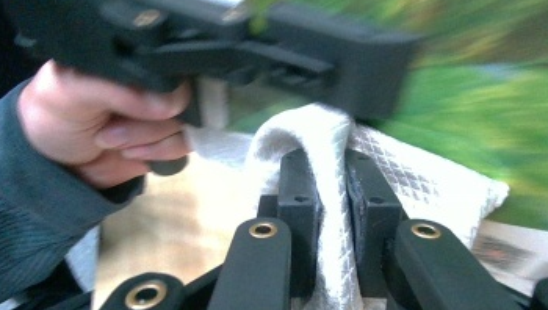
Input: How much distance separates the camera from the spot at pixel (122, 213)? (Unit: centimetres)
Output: 29.4 centimetres.
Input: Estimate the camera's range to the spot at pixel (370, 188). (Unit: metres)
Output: 0.079 metres.
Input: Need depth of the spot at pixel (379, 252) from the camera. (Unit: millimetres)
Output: 76 millimetres.
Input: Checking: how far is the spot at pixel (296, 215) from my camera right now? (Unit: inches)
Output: 3.0 inches.
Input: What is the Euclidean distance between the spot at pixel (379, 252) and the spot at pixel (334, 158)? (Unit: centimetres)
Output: 2.6 centimetres.
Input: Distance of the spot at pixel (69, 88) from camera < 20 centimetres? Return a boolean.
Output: True
